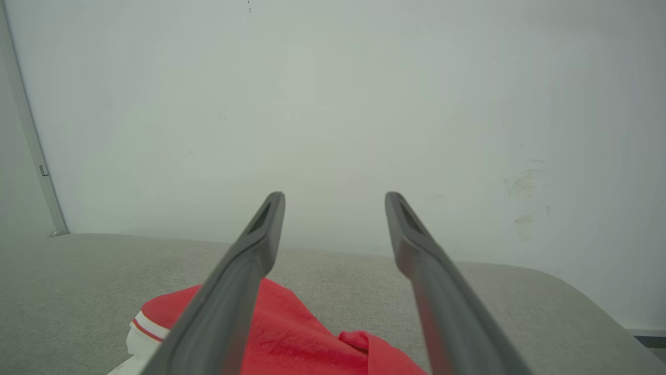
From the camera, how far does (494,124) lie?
0.556 meters

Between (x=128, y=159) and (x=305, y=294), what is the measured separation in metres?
0.689

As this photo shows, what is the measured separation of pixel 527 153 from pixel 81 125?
117.9 cm

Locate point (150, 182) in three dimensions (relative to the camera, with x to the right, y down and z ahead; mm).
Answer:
(-525, -7, 720)

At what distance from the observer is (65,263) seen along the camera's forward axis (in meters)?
0.426

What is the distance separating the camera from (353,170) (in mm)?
626

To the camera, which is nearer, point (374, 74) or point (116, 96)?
point (374, 74)

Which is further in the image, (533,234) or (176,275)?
(533,234)

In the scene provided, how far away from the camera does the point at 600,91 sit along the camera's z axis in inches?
20.00

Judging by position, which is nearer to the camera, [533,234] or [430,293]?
[430,293]

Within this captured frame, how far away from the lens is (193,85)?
2.062 feet

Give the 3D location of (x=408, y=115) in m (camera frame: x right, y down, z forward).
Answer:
(0.172, -0.158, 0.576)

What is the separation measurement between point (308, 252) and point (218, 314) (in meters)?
0.437

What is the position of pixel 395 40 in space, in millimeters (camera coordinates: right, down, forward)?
(136, -310, 541)

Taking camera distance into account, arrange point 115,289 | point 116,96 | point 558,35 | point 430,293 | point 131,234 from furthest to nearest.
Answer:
point 131,234, point 116,96, point 558,35, point 115,289, point 430,293

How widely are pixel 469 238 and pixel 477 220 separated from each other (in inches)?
2.08

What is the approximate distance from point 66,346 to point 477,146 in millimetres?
751

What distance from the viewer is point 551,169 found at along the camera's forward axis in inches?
22.11

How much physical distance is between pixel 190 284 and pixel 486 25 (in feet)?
2.382

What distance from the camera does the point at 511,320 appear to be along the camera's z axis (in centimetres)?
32.3

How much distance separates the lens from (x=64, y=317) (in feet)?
0.996

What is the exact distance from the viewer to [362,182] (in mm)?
630

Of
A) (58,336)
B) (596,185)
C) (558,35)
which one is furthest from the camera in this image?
(596,185)
